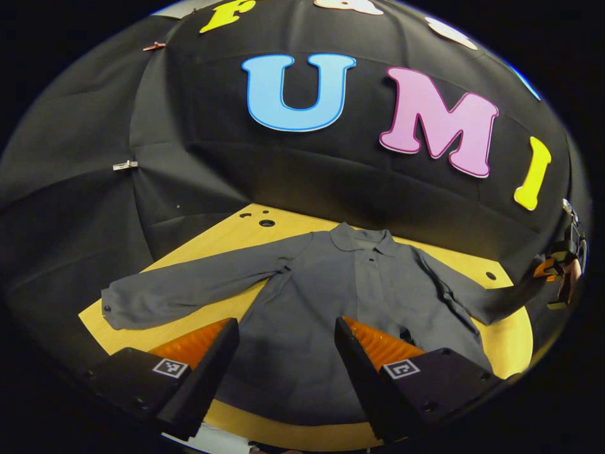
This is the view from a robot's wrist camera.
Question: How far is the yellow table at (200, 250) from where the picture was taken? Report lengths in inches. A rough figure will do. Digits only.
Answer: 19

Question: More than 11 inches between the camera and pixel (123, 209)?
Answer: Yes

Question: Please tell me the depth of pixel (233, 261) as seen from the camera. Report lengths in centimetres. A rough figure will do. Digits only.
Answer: 43

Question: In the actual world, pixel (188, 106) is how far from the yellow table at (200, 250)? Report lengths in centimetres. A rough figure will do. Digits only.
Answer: 60

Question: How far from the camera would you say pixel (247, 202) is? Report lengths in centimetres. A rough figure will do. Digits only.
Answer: 80

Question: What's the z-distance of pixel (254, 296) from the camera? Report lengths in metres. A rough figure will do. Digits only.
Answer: 0.36

